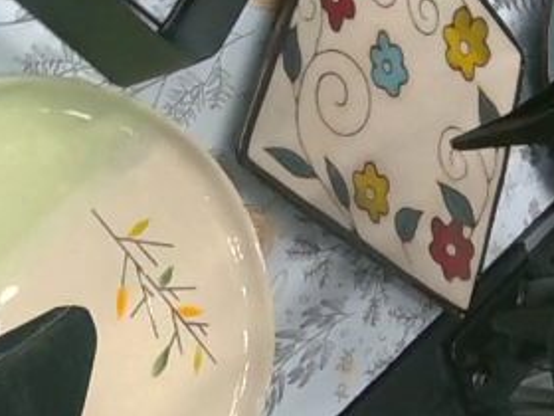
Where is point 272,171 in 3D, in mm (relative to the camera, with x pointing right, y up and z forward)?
(-2, 18, 384)

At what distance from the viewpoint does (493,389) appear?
52.2 centimetres

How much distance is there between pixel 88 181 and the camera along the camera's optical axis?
32.7cm

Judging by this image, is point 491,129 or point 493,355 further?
point 493,355

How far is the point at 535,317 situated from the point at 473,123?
7.93 inches

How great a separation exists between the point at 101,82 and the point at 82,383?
0.709 feet

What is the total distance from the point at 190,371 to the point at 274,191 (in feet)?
0.31

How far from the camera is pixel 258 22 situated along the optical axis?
1.332 feet

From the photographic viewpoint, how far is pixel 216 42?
0.30 meters

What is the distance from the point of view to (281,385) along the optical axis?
0.40 m

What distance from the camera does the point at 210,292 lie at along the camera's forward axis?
36.4 centimetres

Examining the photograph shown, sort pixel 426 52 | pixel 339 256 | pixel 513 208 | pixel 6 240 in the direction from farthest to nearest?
pixel 513 208 > pixel 426 52 > pixel 339 256 > pixel 6 240

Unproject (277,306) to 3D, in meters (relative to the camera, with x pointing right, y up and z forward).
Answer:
(0.001, -0.051, 0.402)

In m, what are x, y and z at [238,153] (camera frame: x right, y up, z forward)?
(-0.018, 0.025, 0.371)

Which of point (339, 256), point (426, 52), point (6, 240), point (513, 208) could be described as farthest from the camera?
point (513, 208)

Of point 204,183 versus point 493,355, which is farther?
point 493,355

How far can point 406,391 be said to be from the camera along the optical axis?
0.47 meters

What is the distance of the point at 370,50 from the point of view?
0.46 m

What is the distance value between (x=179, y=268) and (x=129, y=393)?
5.9 centimetres

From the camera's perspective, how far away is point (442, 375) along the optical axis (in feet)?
1.62

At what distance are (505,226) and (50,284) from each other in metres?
0.35

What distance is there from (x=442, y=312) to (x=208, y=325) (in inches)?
7.66

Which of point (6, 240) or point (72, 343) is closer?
point (72, 343)
